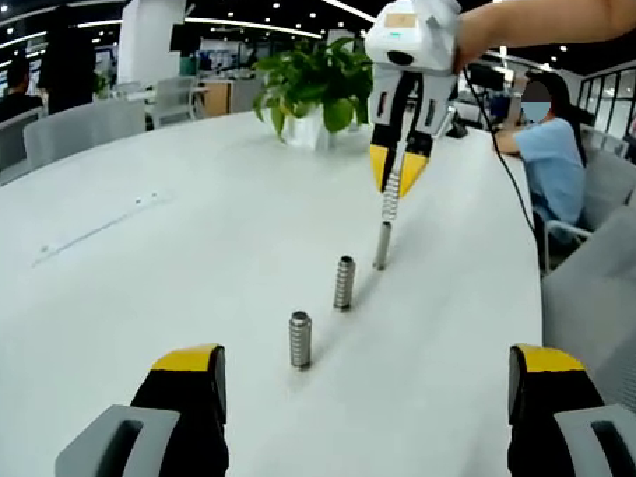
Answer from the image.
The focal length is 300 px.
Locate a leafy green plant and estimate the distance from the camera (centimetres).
313,84, 62.2 cm
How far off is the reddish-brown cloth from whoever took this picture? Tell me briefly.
I'd need a view that shows the reddish-brown cloth, and this one doesn't.
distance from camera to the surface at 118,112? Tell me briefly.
The depth of the surface at 118,112 is 95.2 cm.
